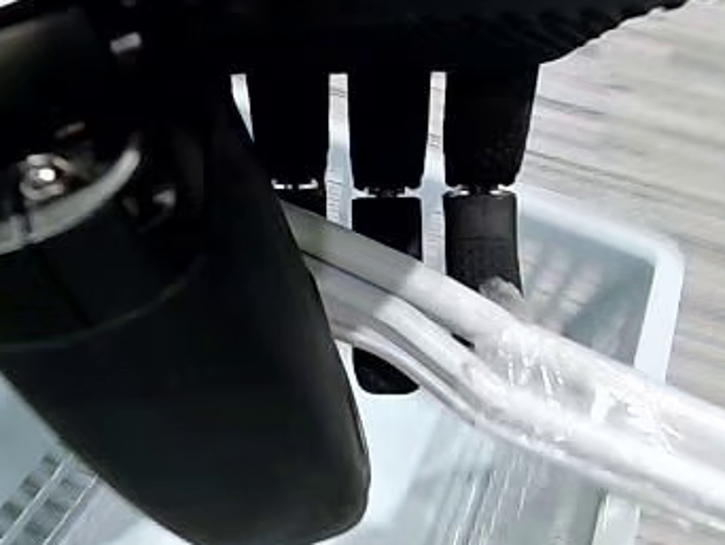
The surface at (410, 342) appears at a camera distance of 9.3 centimeters.
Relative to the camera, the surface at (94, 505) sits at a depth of 31.2 centimeters.
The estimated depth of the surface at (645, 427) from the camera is 9.5 centimeters.
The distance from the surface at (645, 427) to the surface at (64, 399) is 7.8 centimeters.
